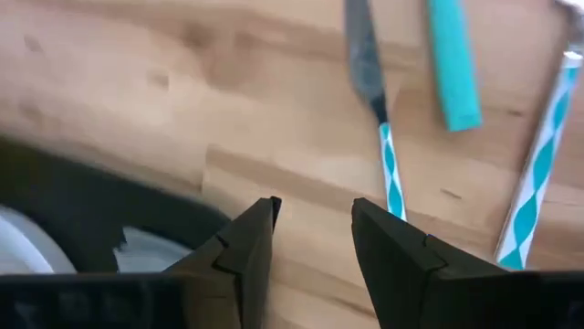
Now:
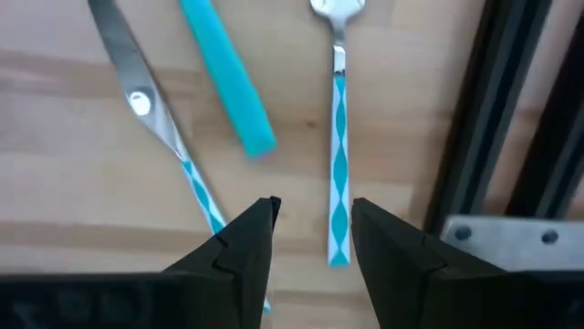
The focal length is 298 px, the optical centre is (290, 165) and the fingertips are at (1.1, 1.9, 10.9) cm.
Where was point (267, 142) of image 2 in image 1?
[474, 118]
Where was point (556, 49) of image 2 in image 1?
out of view
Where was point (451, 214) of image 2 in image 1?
out of view
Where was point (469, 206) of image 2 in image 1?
out of view
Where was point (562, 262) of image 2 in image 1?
out of view
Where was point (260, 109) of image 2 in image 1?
[472, 88]
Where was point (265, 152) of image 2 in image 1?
[467, 129]
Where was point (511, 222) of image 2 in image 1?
out of view
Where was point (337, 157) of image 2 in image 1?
[541, 149]
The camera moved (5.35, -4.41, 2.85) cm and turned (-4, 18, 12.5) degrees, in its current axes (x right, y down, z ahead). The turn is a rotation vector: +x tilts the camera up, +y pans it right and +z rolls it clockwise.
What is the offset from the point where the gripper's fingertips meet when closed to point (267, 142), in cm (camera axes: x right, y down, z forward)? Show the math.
Same point in image 1: (474, 118)
Lens distortion: small
Corrected for the turn = (474, 118) rotated by (4, -18, -12.5) degrees = (351, 78)
Disparity in x = 351 - 267 = 84 px
Pixels from centre = 351 - 290 = 61 px
Depth = (focal length * move right - pixels from centre * move ahead) / disparity = (298 * 5.35 - 61 * 2.85) / 84 = (1594.3 - 173.85) / 84 = 1420.45 / 84 = 16.9 cm
Right of the camera = (x - centre x) * depth / focal length = (267 - 290) * 16.9 / 298 = -1.3 cm
Down from the camera = (y - centre y) * depth / focal length = (142 - 165) * 16.9 / 298 = -1.3 cm
From the fingertips = (right, down, depth) - fingertips = (-1.3, -1.3, 16.9) - (1.1, 1.9, 10.9) = (-2.4, -3.2, 6.0) cm
Between the fingers? no
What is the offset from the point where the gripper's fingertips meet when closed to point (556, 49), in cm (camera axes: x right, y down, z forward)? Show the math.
Same point in image 1: out of view, so can't triangulate
Depth by eye ~ 16.9 cm
Right of the camera ~ 15.3 cm
Down from the camera ~ -6.6 cm
From the fingertips = (right, down, depth) - fingertips = (15.3, -6.6, 16.9) - (1.1, 1.9, 10.9) = (14.2, -8.5, 6.0) cm
Between the fingers? no
